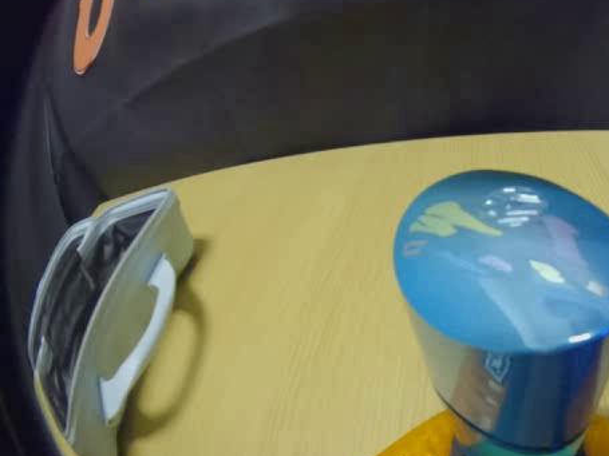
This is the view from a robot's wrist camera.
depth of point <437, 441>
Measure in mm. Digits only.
112
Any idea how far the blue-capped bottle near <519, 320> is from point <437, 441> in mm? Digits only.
85
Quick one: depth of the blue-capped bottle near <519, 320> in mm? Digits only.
52
